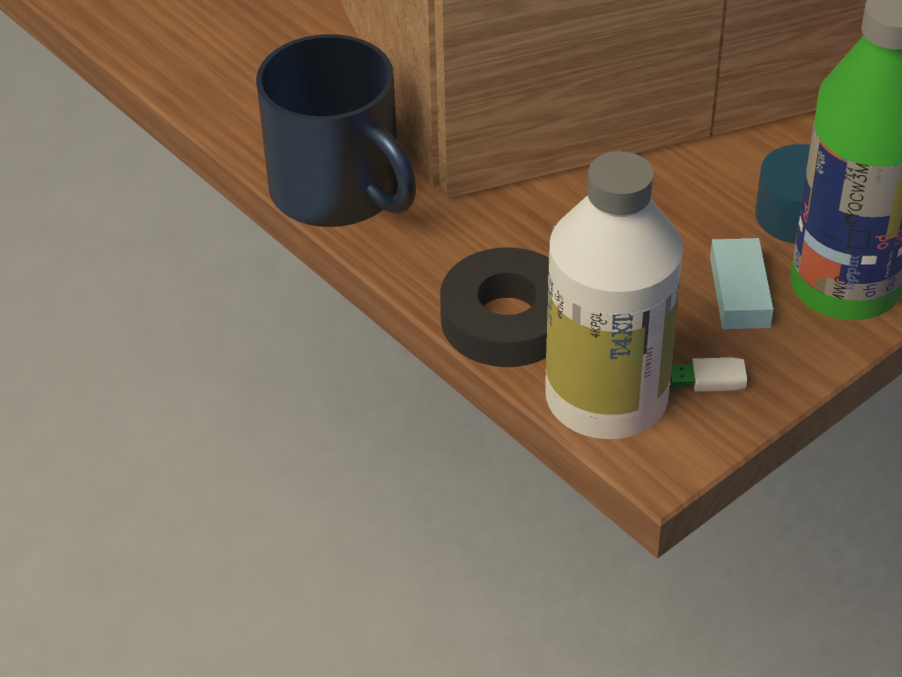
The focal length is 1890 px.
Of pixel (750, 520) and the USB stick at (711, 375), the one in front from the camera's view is the USB stick at (711, 375).
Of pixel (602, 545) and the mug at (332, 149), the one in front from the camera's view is the mug at (332, 149).
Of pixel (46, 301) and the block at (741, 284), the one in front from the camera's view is the block at (741, 284).
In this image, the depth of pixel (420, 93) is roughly 1.071 m.
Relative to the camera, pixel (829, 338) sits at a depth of 1.008 m.
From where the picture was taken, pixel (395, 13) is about 1.083 m away.
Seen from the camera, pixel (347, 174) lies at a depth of 1.050 m.
